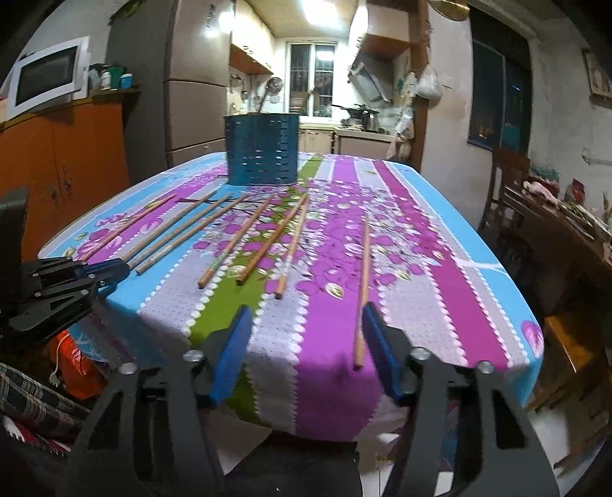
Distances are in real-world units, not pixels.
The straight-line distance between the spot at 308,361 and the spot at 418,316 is 9.6 cm.
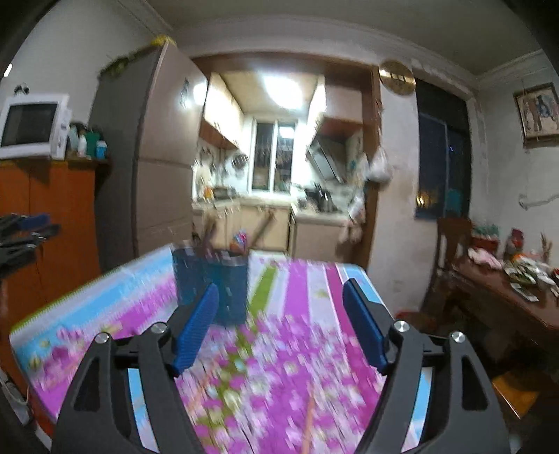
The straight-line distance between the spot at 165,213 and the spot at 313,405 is 116.4 cm.
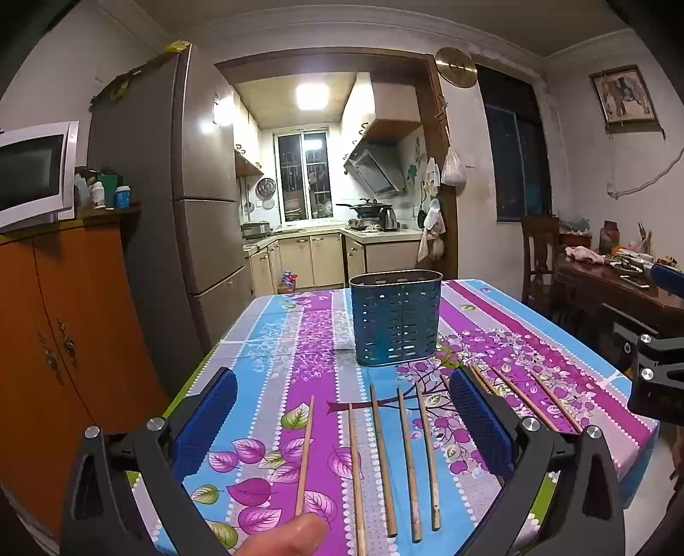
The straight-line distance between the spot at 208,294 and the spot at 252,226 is 220.8 cm.
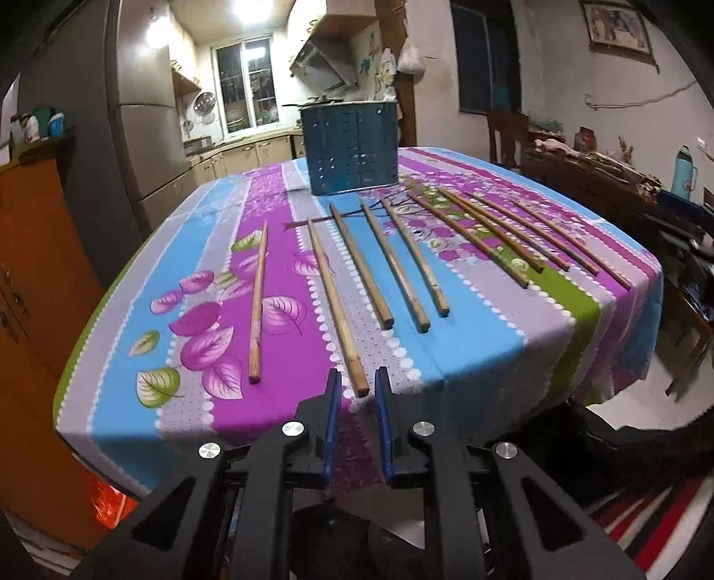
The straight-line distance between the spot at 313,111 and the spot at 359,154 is 9.6 cm.
